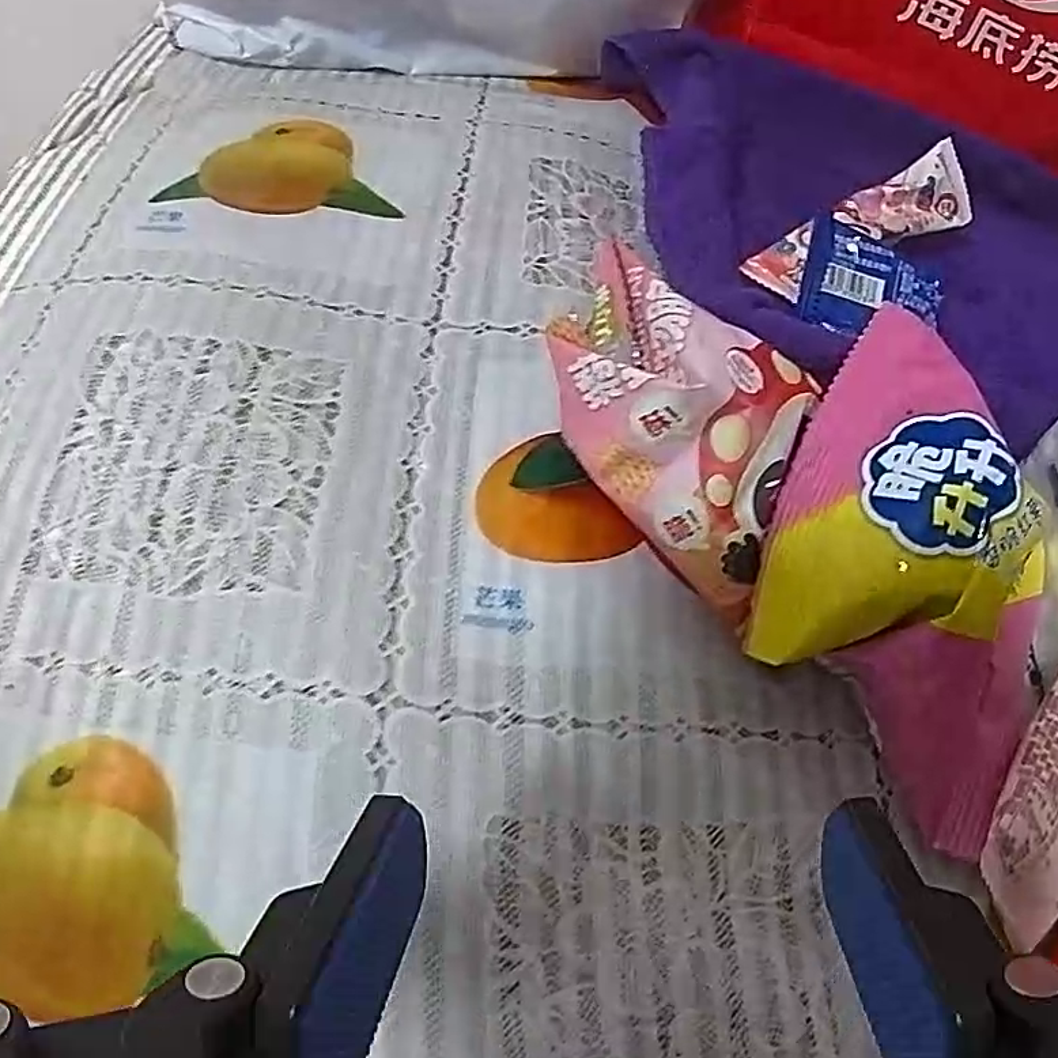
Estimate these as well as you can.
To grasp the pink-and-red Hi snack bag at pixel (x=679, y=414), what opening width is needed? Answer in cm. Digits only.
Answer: 6.2
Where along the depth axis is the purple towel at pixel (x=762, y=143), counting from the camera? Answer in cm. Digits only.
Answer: 32.9
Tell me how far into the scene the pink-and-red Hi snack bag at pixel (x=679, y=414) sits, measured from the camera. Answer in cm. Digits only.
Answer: 17.8
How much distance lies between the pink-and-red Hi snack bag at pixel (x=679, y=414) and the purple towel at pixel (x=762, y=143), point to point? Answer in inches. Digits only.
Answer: 9.0
